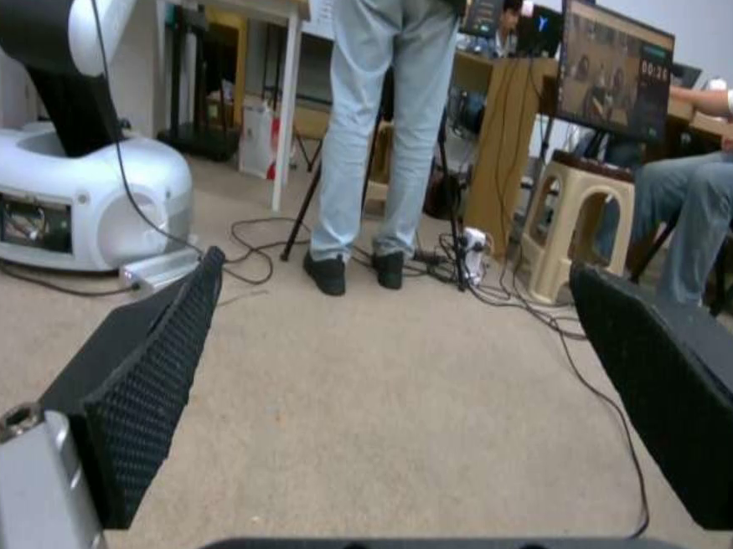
Estimate the camera's range to the spot at [474, 406]. Answer in a sentence.
From where the picture was taken, the spot at [474, 406] is about 99 cm away.
Estimate the camera's range to the spot at [607, 198]. Answer in a sentence.
From where the picture was taken, the spot at [607, 198] is about 174 cm away.
Estimate the camera's range to the spot at [158, 197]. Answer in a sentence.
From where the picture was taken, the spot at [158, 197] is about 113 cm away.
Estimate the camera's range to the spot at [251, 150]. Answer in a sentence.
From where the picture was taken, the spot at [251, 150] is about 231 cm away.
